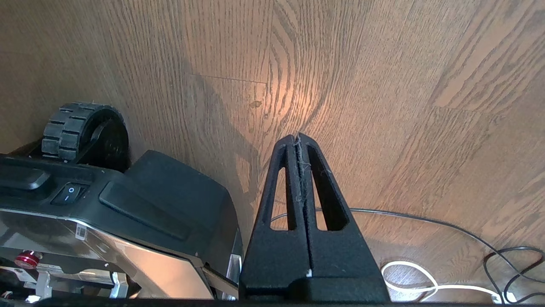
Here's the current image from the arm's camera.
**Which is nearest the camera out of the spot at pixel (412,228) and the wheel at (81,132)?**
That's the wheel at (81,132).

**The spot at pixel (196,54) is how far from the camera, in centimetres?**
40.7 centimetres or so.

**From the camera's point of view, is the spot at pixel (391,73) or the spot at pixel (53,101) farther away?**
The spot at pixel (53,101) sits farther back.

